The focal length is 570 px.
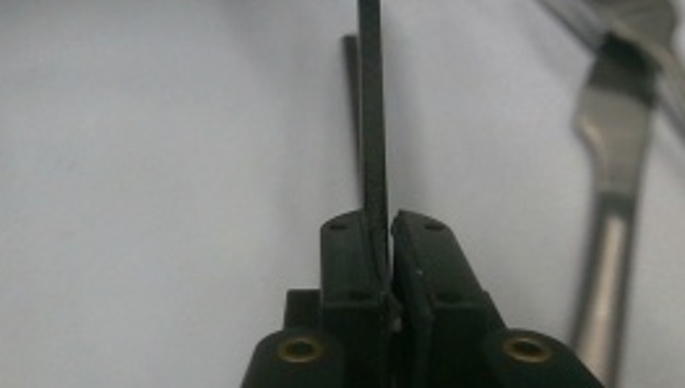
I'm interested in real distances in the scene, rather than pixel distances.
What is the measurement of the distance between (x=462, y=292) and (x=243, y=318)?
0.077 meters

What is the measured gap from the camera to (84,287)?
5.76 inches

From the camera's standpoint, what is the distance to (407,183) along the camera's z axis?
0.163 meters

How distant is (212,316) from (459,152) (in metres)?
0.085

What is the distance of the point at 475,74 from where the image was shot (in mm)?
186

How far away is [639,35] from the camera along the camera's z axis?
0.170 meters

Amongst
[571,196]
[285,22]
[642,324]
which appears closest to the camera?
[642,324]

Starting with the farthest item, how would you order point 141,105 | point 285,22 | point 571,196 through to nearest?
point 285,22, point 141,105, point 571,196

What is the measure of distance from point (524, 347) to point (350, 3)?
0.526ft

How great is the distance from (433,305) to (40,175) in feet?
0.451

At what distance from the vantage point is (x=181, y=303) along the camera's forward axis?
14.4cm

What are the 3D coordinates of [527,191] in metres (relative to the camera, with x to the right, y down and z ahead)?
(0.052, -0.001, 0.161)

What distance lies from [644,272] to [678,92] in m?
0.056

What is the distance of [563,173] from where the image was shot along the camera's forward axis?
165 mm

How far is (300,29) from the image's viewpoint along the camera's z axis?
0.198 meters

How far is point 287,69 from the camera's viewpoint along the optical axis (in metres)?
0.188

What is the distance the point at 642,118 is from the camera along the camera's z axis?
16.9 cm

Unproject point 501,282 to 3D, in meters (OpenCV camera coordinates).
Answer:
(0.041, 0.023, 0.146)

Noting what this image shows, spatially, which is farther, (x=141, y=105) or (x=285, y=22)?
(x=285, y=22)

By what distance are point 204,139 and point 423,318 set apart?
114mm

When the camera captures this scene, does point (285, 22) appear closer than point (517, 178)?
No

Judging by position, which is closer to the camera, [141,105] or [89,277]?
[89,277]

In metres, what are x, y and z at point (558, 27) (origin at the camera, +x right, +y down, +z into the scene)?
(0.073, -0.056, 0.198)
